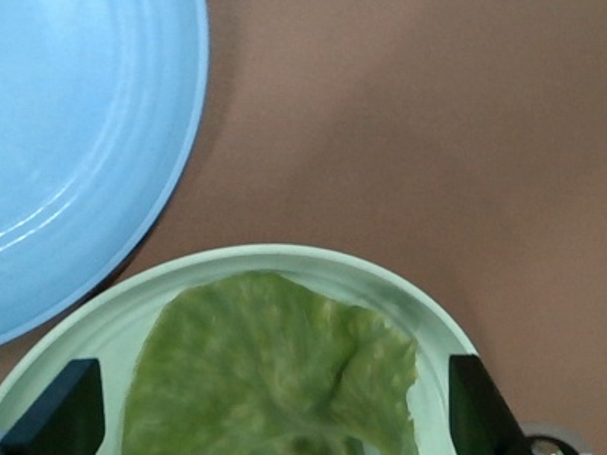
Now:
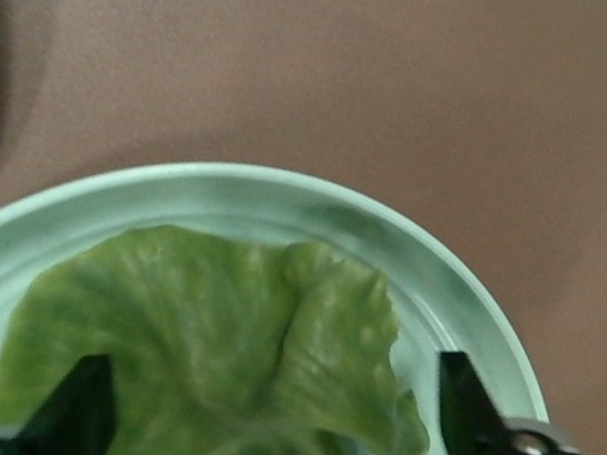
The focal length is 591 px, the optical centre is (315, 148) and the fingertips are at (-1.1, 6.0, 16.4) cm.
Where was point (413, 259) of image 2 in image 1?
[433, 327]
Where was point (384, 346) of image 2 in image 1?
[404, 388]
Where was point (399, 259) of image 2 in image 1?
[423, 326]
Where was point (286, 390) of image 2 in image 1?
[339, 409]
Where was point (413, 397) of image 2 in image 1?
[413, 424]
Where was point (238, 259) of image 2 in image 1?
[315, 306]
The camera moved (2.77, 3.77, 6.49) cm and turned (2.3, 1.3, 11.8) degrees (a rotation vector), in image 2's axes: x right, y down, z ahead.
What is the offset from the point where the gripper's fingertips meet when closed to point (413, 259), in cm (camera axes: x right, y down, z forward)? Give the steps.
Same point in image 1: (433, 327)
Lens distortion: small
With the camera's turn undone = (433, 327) rotated by (-2.3, -1.3, -11.8) degrees = (457, 325)
Shift in y = 325 - 259 = 66 px
Pixels from centre = 325 - 148 = 177 px
Depth = (focal length * move down - pixels from centre * move ahead) / shift = (591 * 3.77 - 177 * 6.49) / 66 = (2228.07 - 1148.73) / 66 = 1079.34 / 66 = 16.4 cm
Right of the camera = (x - centre x) * depth / focal length = (413 - 315) * 16.4 / 591 = 2.7 cm
Down from the camera = (y - centre y) * depth / focal length = (259 - 148) * 16.4 / 591 = 3.1 cm
From the fingertips = (right, down, depth) - fingertips = (2.7, 3.1, 16.4) - (-1.1, 6.0, 16.4) = (3.8, -2.9, 0.0) cm
Between the fingers? no
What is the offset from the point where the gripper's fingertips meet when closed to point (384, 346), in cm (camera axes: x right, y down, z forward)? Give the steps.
Same point in image 1: (404, 388)
Lens distortion: small
With the camera's turn undone = (404, 388) rotated by (-2.3, -1.3, -11.8) degrees = (442, 393)
Shift in x = 442 - 384 = 58 px
Pixels from centre = 442 - 315 = 127 px
Depth = (focal length * move right - pixels from centre * move ahead) / shift = (591 * 2.77 - 127 * 6.49) / 58 = (1637.07 - 824.23) / 58 = 812.84 / 58 = 14.0 cm
Right of the camera = (x - centre x) * depth / focal length = (384 - 315) * 14.0 / 591 = 1.6 cm
Down from the camera = (y - centre y) * depth / focal length = (346 - 148) * 14.0 / 591 = 4.7 cm
From the fingertips = (right, down, depth) - fingertips = (1.6, 4.7, 14.0) - (-1.1, 6.0, 16.4) = (2.7, -1.3, -2.4) cm
Between the fingers? maybe
